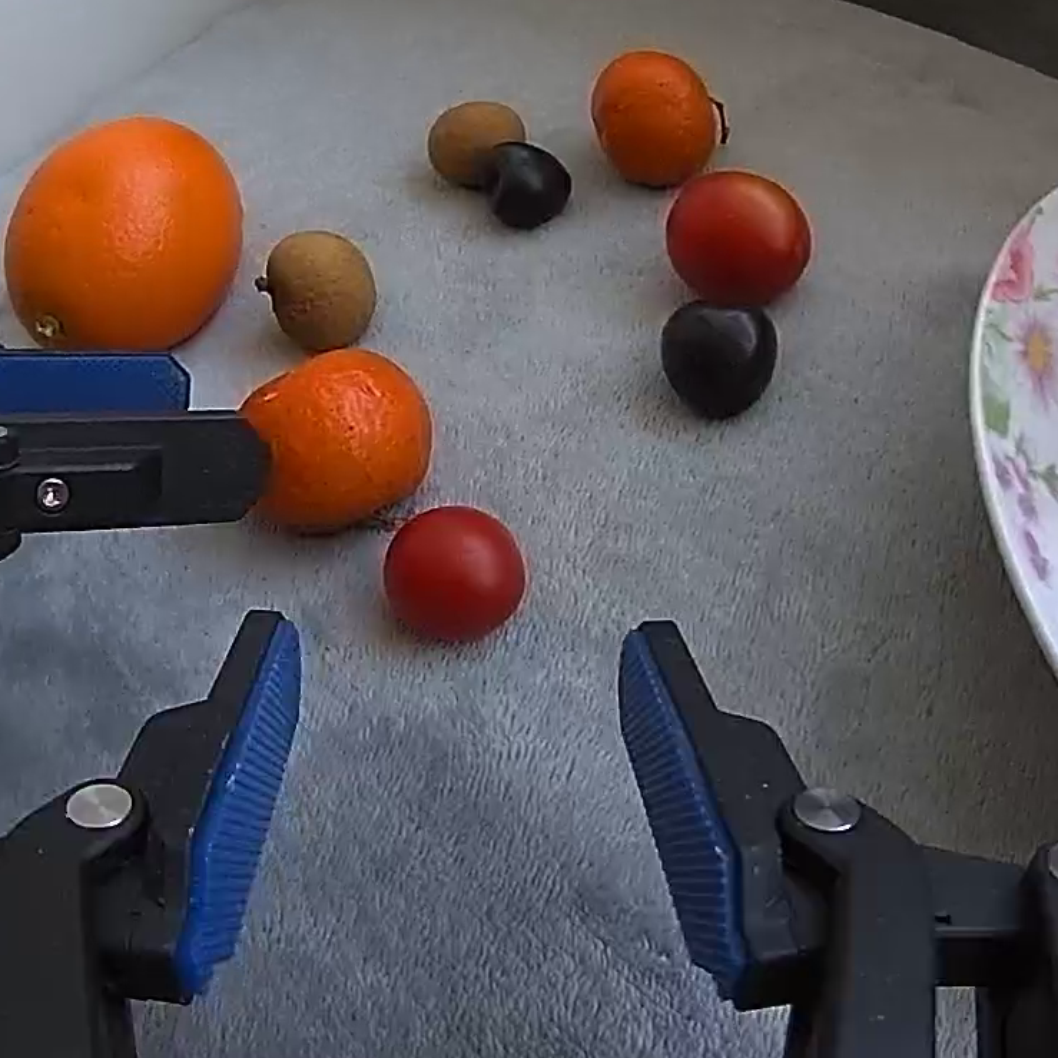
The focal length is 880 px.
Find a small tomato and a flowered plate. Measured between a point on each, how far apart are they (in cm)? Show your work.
Small tomato: at (454, 570), depth ≈ 15.1 cm
Flowered plate: at (1032, 372), depth ≈ 13.6 cm
Gap across the image ≈ 11.1 cm
Depth gap = 15.1 − 13.6 = 1.5 cm
Total distance = √(gap across the image² + depth gap²) = √(11.1² + 1.5²) = 11.2 cm
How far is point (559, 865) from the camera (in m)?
0.13
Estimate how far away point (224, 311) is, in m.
0.24
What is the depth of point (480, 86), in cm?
28.2
